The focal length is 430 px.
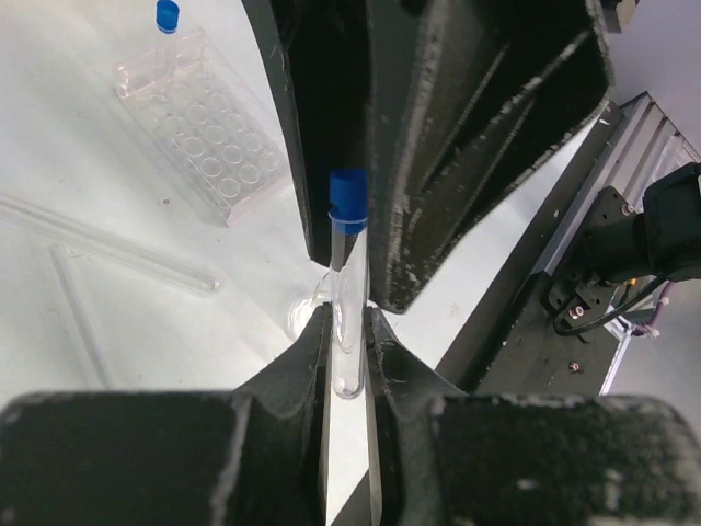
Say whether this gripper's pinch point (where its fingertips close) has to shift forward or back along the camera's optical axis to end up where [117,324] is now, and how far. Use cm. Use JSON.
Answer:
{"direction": "forward", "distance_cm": 13.1}

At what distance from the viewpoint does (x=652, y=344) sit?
0.487 metres

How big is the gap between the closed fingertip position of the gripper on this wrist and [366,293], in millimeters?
10

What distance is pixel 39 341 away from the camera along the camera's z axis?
26.2cm

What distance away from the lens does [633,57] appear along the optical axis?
0.588 m

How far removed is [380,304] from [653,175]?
612 mm

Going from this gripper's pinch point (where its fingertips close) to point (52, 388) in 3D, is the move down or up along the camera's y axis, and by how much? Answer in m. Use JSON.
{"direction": "down", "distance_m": 0.057}

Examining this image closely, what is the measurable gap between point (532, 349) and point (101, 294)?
367 millimetres

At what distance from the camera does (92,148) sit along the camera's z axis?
0.303 metres

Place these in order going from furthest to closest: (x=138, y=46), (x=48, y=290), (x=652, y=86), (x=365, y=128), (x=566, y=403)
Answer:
(x=652, y=86)
(x=138, y=46)
(x=48, y=290)
(x=365, y=128)
(x=566, y=403)

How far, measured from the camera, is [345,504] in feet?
1.017

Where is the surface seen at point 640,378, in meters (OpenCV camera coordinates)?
(0.314, 0.123, 0.465)

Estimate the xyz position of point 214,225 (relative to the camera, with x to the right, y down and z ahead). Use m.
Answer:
(-0.106, -0.031, 0.322)

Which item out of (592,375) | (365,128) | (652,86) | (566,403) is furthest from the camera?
(652,86)

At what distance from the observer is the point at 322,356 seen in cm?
10.4

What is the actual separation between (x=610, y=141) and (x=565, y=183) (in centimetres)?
12.9

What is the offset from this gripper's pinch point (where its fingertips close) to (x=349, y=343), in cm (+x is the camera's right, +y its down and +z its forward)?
(0.0, 1.1, 0.8)

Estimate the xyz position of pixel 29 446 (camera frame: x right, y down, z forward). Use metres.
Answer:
(-0.024, 0.014, 0.032)

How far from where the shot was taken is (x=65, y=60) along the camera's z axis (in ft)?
1.020

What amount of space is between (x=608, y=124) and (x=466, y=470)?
26.69 inches

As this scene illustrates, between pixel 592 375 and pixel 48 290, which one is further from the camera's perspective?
pixel 592 375

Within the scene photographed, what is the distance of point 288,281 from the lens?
334mm

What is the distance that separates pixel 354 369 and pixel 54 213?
0.245 metres

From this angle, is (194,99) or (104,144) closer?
(104,144)

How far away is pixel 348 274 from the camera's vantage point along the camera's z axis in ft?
0.468

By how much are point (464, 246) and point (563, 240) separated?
5.14 inches
